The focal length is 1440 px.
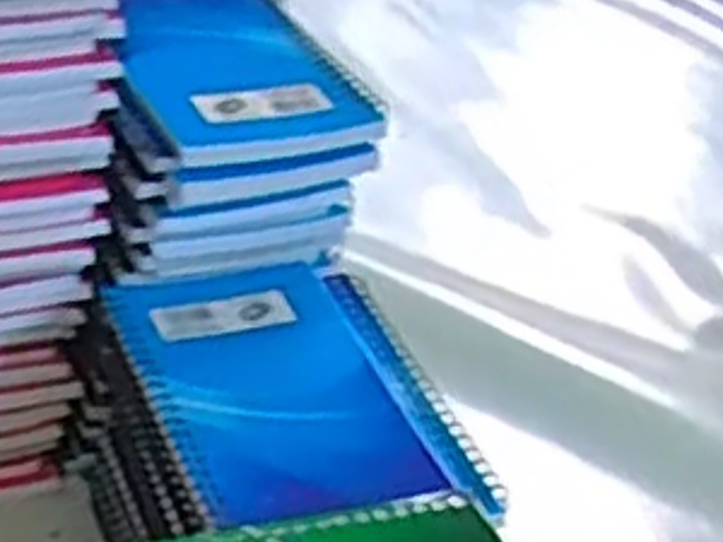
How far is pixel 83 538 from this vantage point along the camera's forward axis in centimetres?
56.3

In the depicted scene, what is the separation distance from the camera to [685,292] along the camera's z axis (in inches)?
32.40

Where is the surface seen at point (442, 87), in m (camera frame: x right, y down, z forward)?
(0.056, -0.129, 1.062)

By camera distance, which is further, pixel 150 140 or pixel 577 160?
pixel 577 160

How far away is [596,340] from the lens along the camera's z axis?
2.446 ft

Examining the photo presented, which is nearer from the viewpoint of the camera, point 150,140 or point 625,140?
point 150,140

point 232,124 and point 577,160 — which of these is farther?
point 577,160

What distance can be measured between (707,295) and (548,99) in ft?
0.851

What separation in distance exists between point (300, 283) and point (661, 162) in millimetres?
499

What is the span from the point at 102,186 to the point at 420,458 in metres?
0.146

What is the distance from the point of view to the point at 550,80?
105.8 centimetres

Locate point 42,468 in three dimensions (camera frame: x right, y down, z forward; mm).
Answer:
(-130, 80, 572)

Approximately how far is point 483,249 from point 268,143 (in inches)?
12.55

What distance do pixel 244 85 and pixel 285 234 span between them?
0.186 feet

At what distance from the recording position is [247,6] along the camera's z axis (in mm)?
583

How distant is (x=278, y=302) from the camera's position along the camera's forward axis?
518mm

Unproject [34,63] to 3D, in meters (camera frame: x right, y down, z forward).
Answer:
(-0.106, -0.068, 0.468)

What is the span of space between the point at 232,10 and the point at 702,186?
456 millimetres

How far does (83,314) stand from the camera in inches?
21.24

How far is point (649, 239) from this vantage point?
2.742ft

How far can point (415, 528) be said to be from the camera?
42.3 cm
